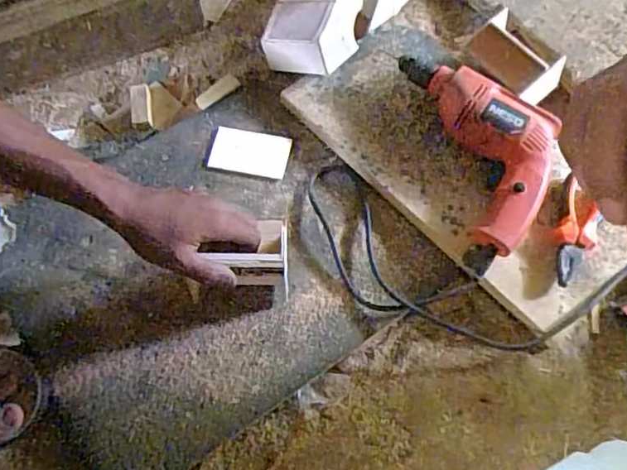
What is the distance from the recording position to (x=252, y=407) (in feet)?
1.91

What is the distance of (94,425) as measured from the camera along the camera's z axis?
1.898 feet

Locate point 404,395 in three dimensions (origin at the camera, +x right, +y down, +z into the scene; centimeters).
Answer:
(9.5, 16.7, 59.4)

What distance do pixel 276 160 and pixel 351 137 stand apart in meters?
0.10

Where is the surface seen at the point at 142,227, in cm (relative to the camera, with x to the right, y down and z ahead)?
(-14.7, -0.7, 49.7)

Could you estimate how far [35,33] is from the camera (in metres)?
0.69

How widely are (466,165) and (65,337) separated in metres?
0.48

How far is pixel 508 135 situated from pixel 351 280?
0.24 metres

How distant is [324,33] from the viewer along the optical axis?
69.6 centimetres

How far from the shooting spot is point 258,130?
0.72 m

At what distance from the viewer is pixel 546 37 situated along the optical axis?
0.76 m

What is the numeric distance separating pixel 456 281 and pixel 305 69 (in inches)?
13.03

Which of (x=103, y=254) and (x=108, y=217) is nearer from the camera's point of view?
(x=108, y=217)

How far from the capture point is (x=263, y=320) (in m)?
0.61

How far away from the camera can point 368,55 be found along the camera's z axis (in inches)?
29.61

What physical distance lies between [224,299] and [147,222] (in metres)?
0.16

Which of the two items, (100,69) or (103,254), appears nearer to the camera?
(103,254)

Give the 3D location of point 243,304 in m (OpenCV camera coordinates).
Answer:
(-0.076, 0.076, 0.629)

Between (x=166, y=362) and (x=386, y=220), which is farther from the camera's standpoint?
(x=386, y=220)

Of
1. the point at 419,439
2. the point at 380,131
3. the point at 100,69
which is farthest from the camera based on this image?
the point at 100,69

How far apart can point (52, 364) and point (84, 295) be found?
0.08m

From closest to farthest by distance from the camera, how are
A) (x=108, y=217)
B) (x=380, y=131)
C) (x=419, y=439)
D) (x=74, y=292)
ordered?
(x=108, y=217) → (x=419, y=439) → (x=74, y=292) → (x=380, y=131)

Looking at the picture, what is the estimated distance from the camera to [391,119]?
71.3 cm
